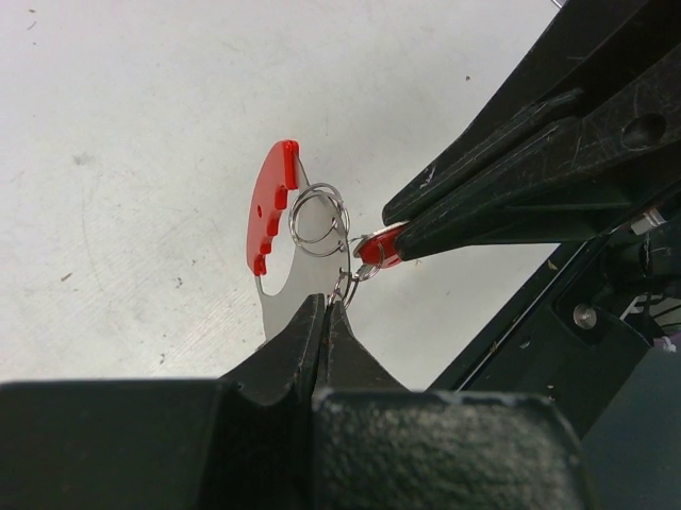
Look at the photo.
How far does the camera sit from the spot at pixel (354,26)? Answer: 534 millimeters
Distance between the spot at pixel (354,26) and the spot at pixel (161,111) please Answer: 265 millimeters
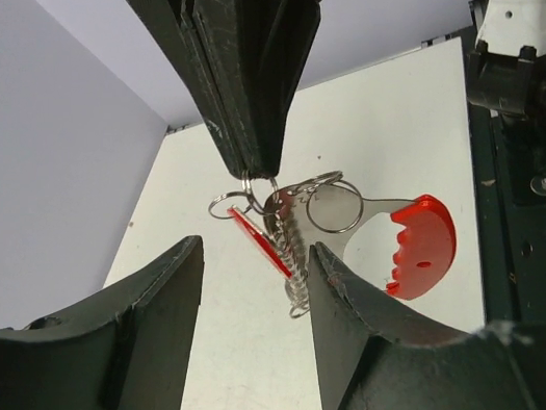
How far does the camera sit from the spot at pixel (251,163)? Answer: 165 millimeters
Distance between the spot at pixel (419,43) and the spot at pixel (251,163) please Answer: 723 millimeters
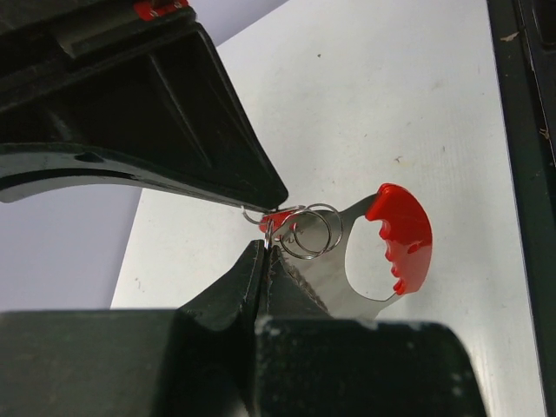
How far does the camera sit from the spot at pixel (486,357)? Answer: 277 millimeters
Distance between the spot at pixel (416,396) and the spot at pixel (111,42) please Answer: 137 millimeters
